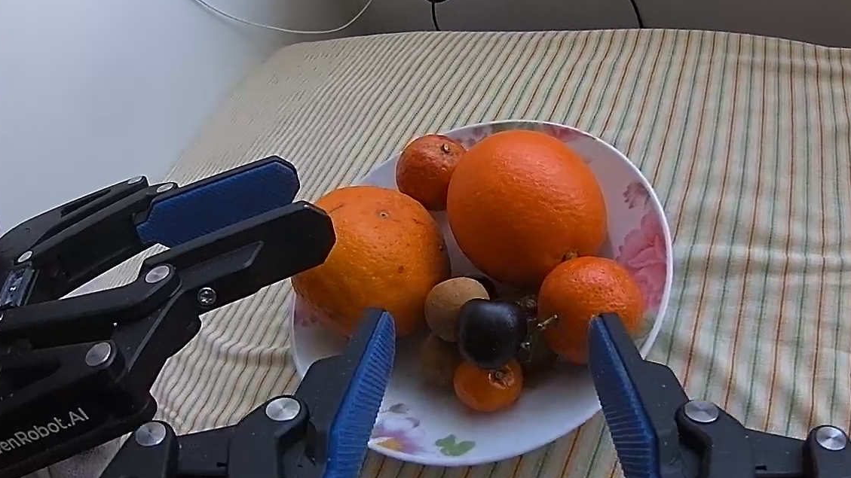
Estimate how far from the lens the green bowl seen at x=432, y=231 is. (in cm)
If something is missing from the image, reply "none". none
Give the pixel coordinates of a small kumquat. If something is missing from the image, reply "none". x=488, y=382
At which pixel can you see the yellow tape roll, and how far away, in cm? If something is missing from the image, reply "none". none
Point to a dark round fruit, then give the depth in cm. If something is missing from the image, reply "none". x=491, y=330, 14.6 cm
